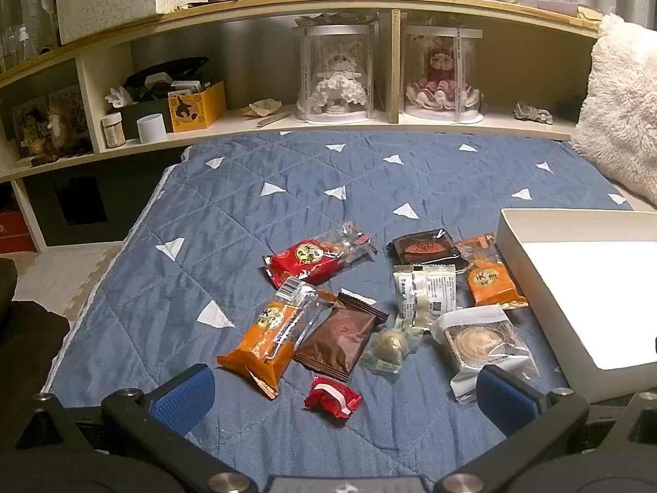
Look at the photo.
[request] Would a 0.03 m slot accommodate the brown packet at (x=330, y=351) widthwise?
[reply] no
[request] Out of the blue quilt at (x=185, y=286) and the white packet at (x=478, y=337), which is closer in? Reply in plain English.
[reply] The closer one is the white packet.
